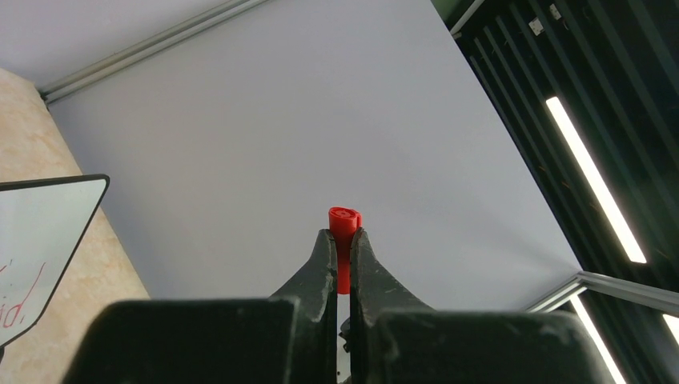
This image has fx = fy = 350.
[request] Measure how far the spot at x=93, y=146 and the spot at x=506, y=74 are from each other. (Unit: centimetres)
[reply] 271
[request] Measure how far the spot at x=164, y=234 and the spot at x=632, y=128 are from each other. (Unit: centimetres)
[reply] 236
[request] Measure how far the spot at x=388, y=208 and the spot at x=584, y=222 are from each other. (Unit: centimetres)
[reply] 257
